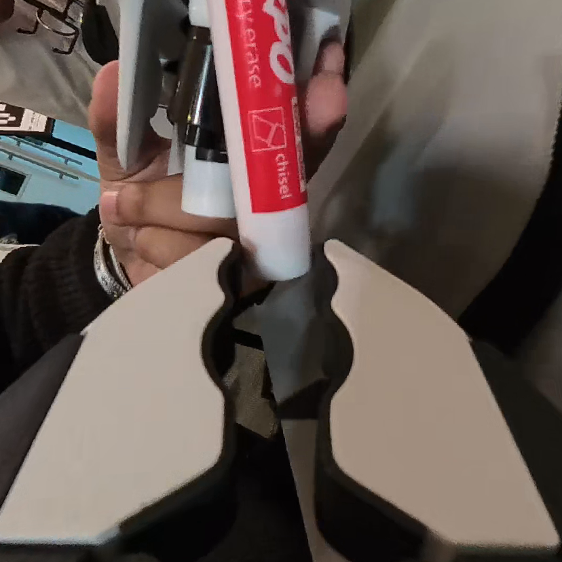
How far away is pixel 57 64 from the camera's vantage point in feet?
3.13

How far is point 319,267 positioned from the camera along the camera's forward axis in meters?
0.13

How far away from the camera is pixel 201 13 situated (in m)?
0.13

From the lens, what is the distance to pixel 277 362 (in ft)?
0.89

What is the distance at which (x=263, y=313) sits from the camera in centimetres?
31.0

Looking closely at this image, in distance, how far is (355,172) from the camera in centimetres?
27.1

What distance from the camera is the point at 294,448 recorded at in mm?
240

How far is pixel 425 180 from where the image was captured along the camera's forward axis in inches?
8.47

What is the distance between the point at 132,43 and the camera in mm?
141
